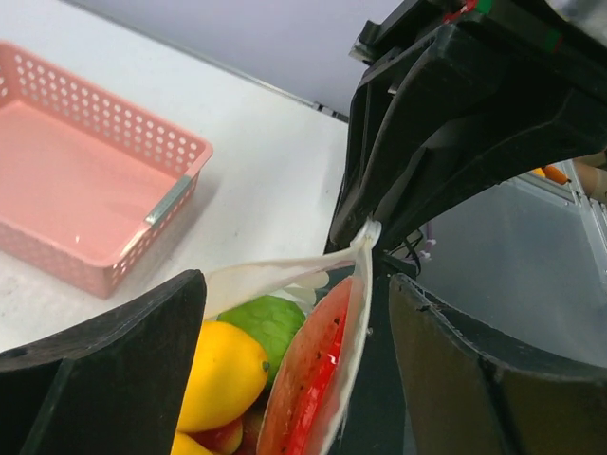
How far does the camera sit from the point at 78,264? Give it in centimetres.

About 37.6 centimetres.

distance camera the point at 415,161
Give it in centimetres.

About 18.9 centimetres.

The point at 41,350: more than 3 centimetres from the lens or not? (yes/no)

Yes.

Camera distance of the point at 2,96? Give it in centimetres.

About 52.4 centimetres.

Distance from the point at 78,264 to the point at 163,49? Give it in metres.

About 0.494 metres.

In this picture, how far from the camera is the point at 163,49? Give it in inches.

About 28.5 inches.

